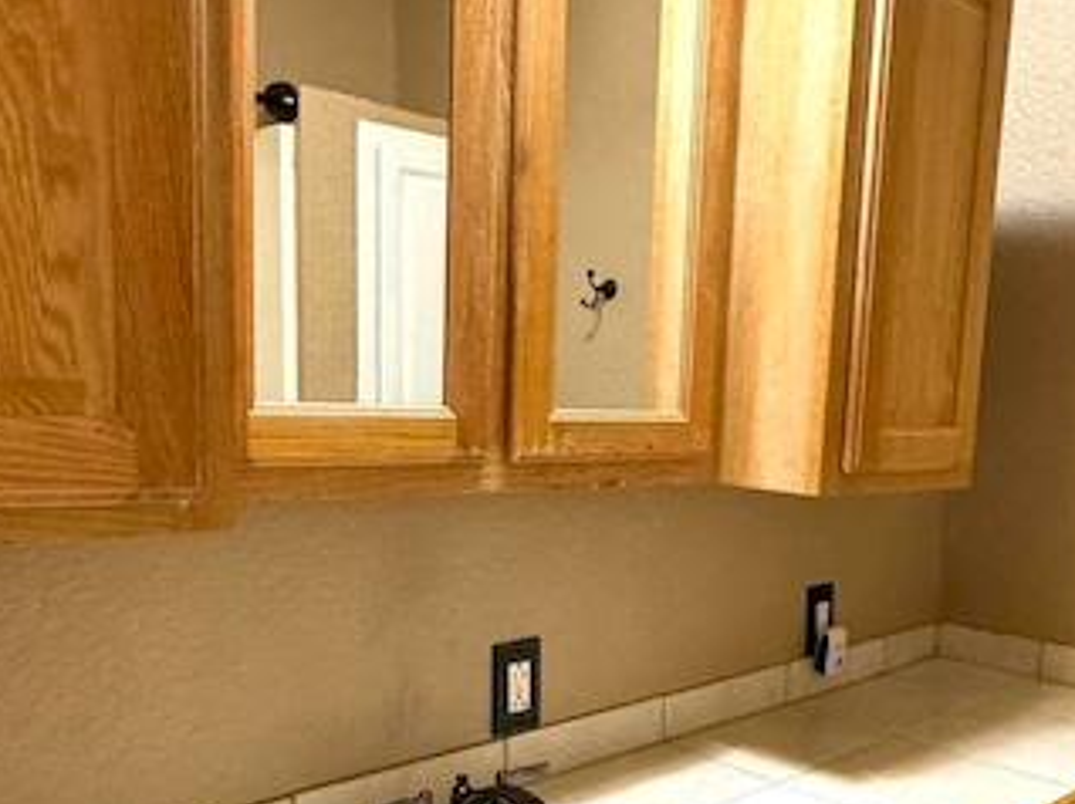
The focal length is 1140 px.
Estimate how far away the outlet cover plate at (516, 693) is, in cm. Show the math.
Edge pixels: (515, 639), (515, 736)
Physical size ≈ 13.0 cm
Apparent size = 736 − 639 = 97 px
Depth = focal length × physical size / apparent size = 1140 × 13.0 / 97 = 152.8 cm
